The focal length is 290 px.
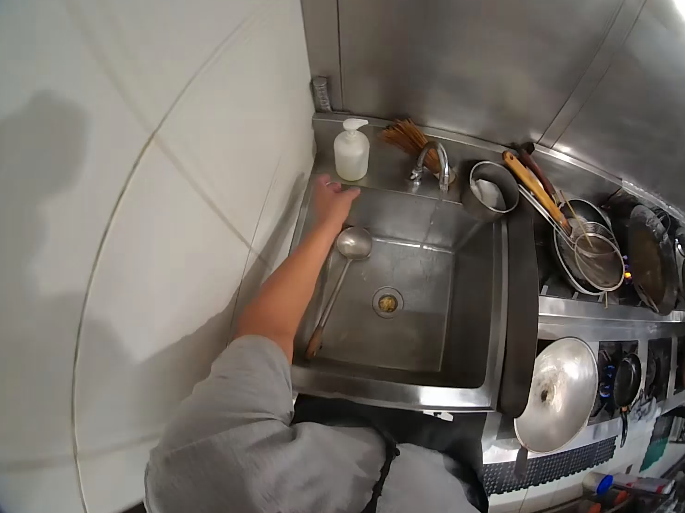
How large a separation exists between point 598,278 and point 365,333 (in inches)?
30.94

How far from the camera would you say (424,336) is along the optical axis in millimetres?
984

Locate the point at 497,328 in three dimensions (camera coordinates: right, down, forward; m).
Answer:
(0.400, 0.191, 0.646)

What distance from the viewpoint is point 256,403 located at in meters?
0.217

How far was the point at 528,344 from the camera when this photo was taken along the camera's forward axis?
1.726ft

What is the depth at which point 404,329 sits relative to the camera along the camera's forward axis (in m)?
0.999

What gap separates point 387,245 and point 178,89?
95.9 cm

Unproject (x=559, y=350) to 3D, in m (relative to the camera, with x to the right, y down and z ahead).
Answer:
(0.599, 0.271, 0.589)

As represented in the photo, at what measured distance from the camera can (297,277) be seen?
47.4cm

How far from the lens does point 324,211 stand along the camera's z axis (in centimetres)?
55.5

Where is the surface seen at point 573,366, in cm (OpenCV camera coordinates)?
(66.5, 33.2, 57.8)

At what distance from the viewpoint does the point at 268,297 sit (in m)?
0.415

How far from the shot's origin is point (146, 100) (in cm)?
17.5

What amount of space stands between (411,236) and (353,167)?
0.473m

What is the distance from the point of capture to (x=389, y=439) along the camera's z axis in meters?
0.259

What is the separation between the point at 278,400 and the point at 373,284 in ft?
2.734
